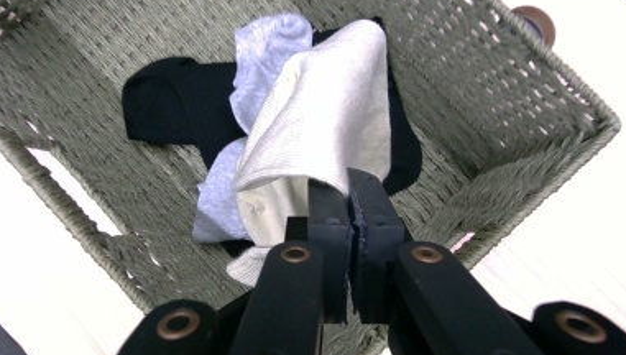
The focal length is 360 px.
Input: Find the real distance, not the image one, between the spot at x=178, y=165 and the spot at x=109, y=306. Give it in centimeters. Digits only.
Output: 13.8
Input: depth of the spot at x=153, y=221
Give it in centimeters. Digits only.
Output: 28.7
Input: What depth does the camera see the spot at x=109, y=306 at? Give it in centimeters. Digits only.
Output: 30.8
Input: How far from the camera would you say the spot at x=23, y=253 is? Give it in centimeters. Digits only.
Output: 31.0
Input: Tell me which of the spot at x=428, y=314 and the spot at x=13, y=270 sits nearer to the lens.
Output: spot at x=428, y=314
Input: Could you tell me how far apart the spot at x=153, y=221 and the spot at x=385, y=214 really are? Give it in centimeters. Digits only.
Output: 25.1
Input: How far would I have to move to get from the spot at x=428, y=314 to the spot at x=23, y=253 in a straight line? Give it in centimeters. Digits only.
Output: 37.5
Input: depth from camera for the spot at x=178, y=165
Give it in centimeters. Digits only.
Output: 30.8
